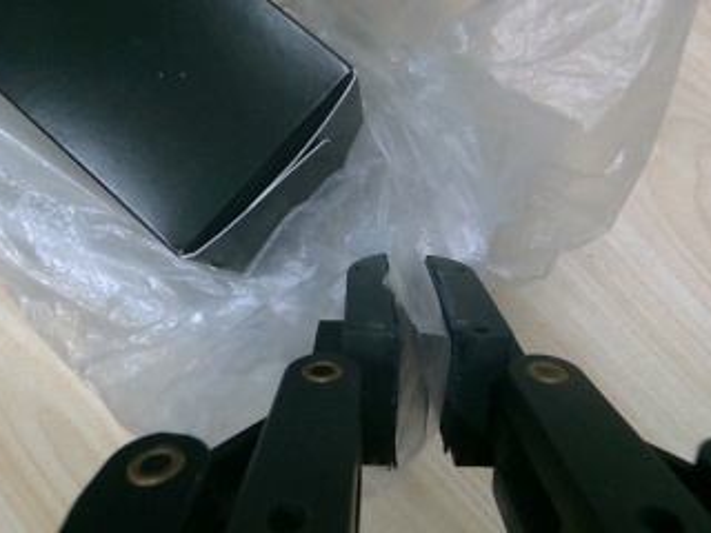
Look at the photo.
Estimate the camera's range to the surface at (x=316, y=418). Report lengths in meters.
0.062
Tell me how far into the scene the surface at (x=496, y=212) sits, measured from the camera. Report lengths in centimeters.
12.7
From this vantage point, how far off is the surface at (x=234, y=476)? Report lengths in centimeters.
6.4
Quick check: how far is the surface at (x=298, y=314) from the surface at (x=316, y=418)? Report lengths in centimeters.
6.6
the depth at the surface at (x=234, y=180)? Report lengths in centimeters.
10.9
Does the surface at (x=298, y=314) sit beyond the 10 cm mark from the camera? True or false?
True
